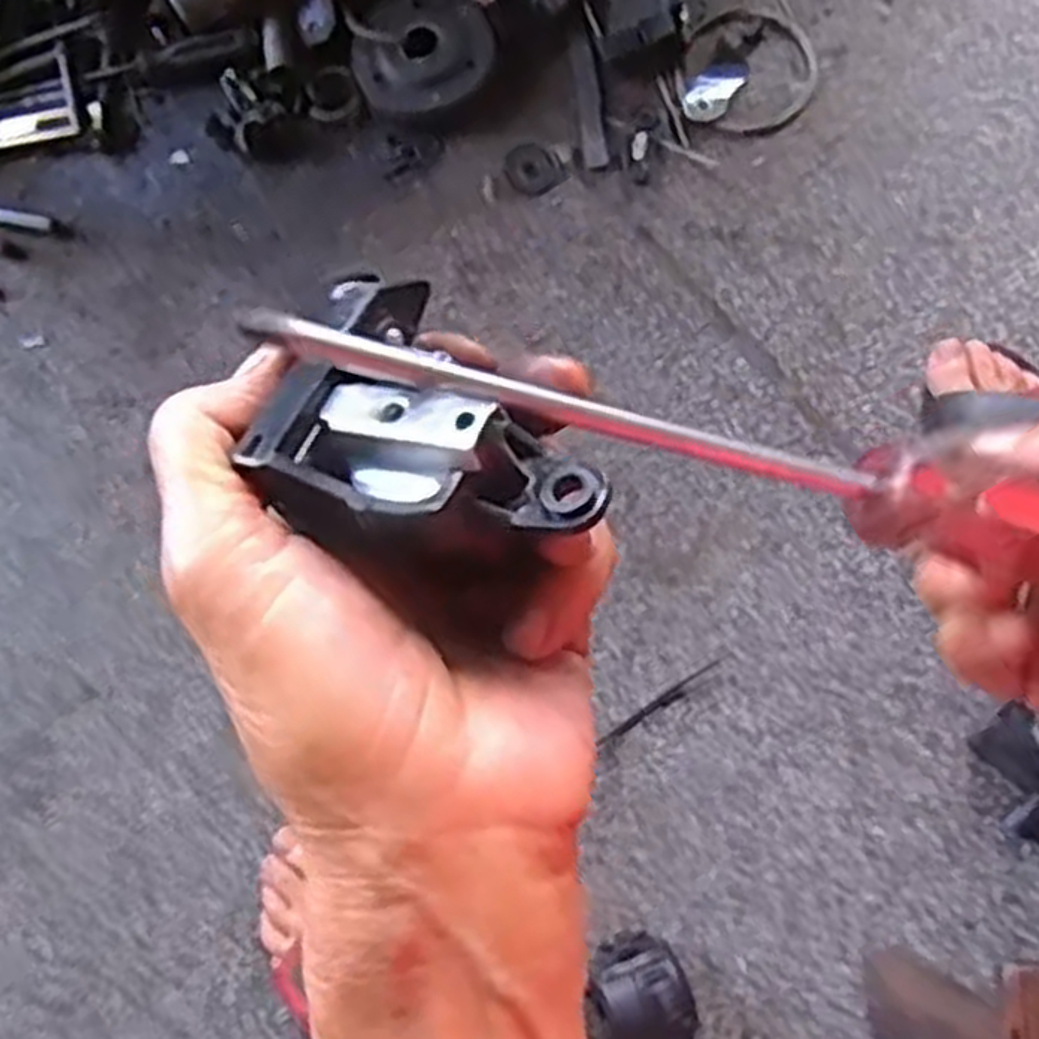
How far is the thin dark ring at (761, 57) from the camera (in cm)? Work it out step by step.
Endpoints: (679, 72), (820, 72)
True size ≈ 10.4 cm
Size in pixels = 820 − 679 = 141 px
Focal length ≈ 1140 px
Distance = focal length × true size / size in pixels = 1140 × 10.4 / 141 = 84.1 cm
